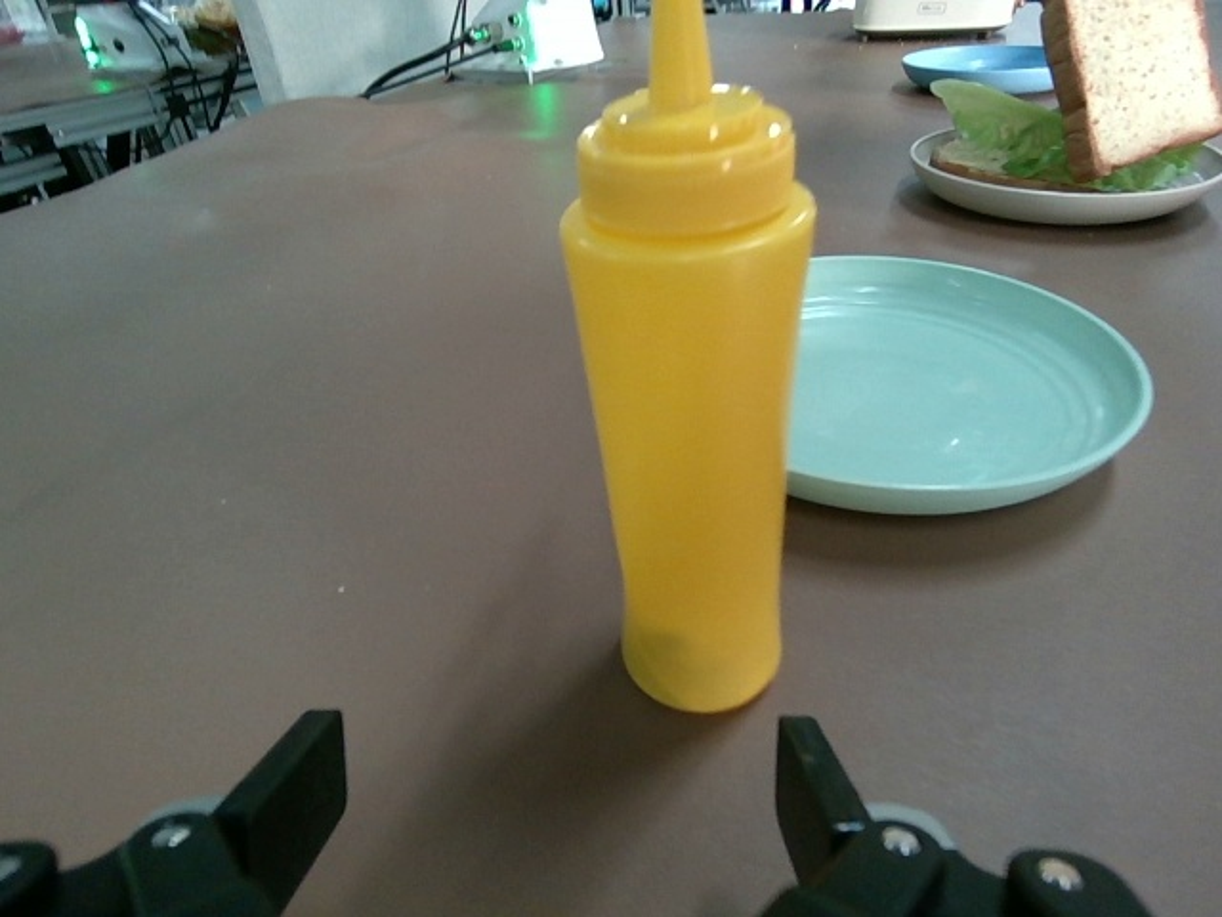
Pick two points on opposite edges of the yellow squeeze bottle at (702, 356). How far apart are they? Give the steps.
Physical size ≈ 4.2 cm
Endpoints: (581, 347), (794, 364)
Size in pixels = √((794 - 581)² + (364 - 347)²) = 214 px
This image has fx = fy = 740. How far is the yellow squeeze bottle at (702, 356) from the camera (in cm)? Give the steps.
Depth = focal length · physical size / size in pixels = 740 · 4.2 / 214 = 14.5 cm
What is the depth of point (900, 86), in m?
0.832
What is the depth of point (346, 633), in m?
0.232
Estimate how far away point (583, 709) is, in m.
0.204
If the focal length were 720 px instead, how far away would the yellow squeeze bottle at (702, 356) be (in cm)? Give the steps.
Depth = focal length · physical size / size in pixels = 720 · 4.2 / 214 = 14.1 cm
